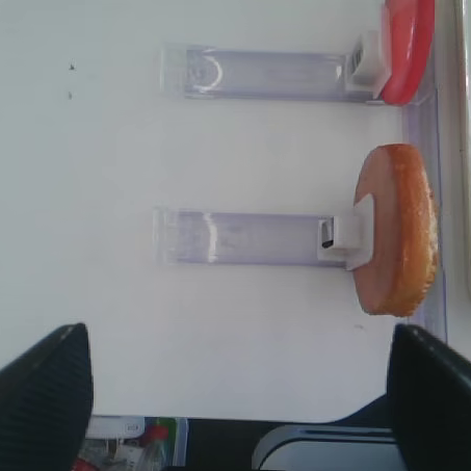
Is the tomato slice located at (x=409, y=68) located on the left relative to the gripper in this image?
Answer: nope
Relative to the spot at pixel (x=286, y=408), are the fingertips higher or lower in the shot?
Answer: higher
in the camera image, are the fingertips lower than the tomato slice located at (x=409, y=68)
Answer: yep
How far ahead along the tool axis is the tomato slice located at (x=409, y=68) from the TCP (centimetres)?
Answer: 19.8cm
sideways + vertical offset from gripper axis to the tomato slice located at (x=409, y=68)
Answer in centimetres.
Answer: right 9.8cm / up 4.8cm
